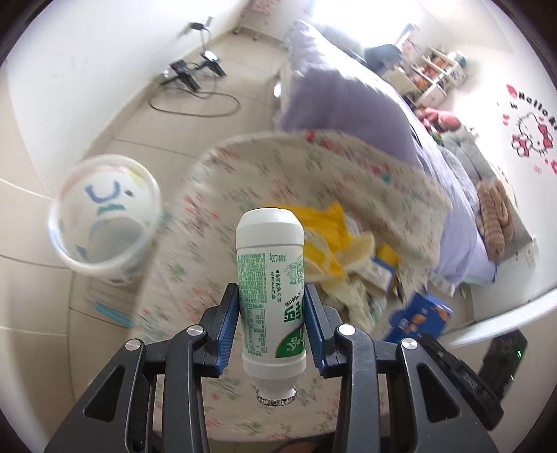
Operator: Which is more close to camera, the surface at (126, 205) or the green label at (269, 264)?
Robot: The green label at (269, 264).
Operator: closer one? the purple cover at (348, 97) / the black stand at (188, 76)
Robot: The purple cover.
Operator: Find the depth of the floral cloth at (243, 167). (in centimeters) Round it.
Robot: 34 cm.
